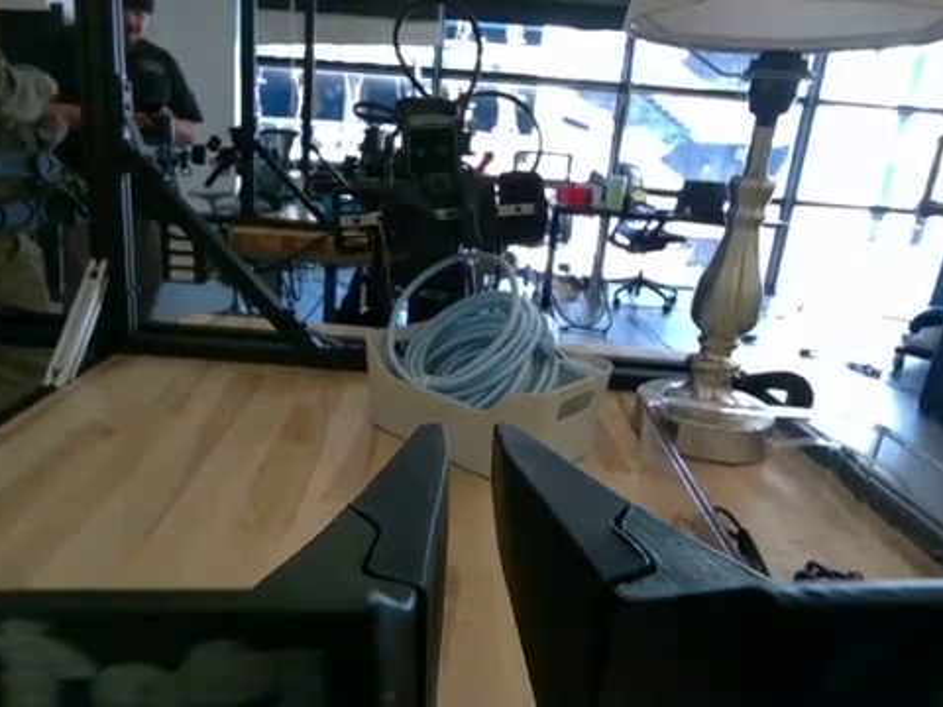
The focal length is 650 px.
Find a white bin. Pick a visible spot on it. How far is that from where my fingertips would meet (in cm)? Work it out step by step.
Where the fingertips would meet: at (488, 459), depth ≈ 10.9 cm
White bin: at (554, 415), depth ≈ 49.1 cm
Ahead = object depth − fingertip depth = 49.1 − 10.9 = 38.2 cm
Right of the fingertips ≈ 8.8 cm
Down from the fingertips ≈ 3.1 cm
Total distance = √(ahead² + right² + down²) = √(38.2² + 8.8² + 3.1²) = 39.3 cm
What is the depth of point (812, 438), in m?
0.594
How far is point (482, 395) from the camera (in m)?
0.525
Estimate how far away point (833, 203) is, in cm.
390.5
